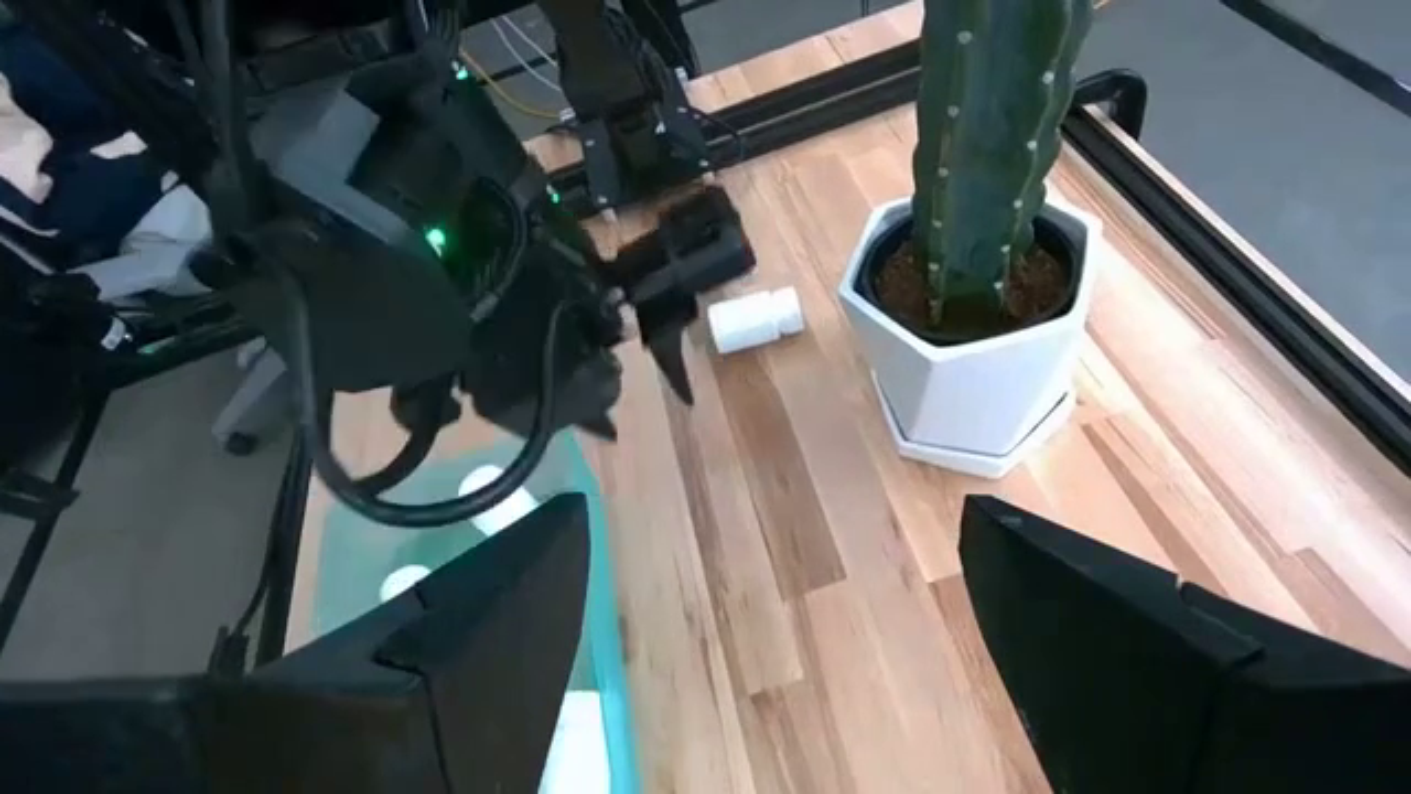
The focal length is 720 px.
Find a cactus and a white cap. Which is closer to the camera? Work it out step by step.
Cactus: at (1002, 45), depth ≈ 27.6 cm
White cap: at (757, 318), depth ≈ 55.2 cm
Comparison: 27.6 < 55.2
Answer: cactus
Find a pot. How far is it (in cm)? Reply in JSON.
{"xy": [977, 400], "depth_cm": 39.6}
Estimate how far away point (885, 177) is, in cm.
66.3
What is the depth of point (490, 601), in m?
0.07
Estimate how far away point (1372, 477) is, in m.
0.41
